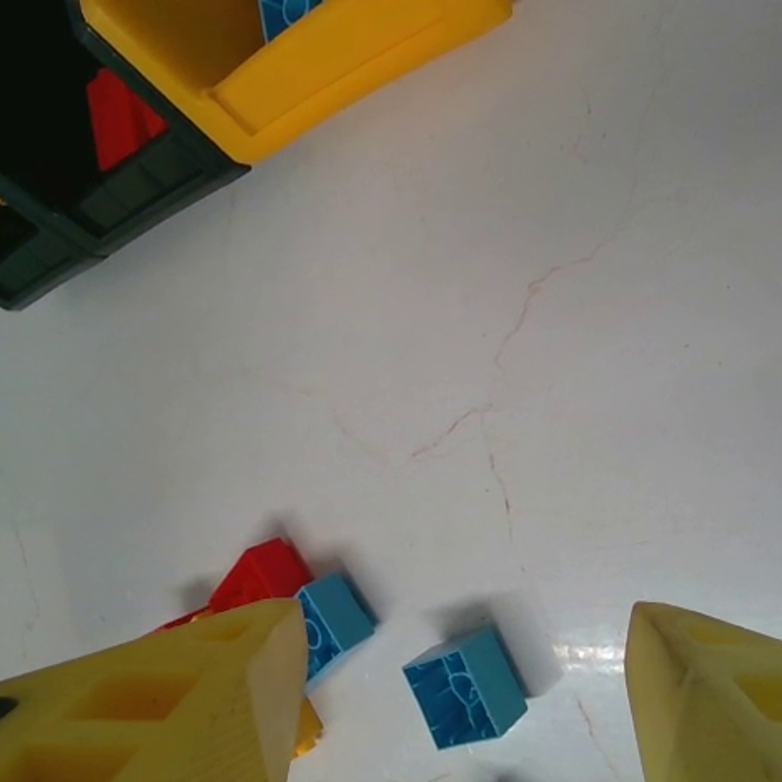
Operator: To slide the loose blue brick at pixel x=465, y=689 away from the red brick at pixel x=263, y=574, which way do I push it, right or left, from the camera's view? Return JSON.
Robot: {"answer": "right"}
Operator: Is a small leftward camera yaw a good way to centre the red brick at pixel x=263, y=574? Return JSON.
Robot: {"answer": "yes"}
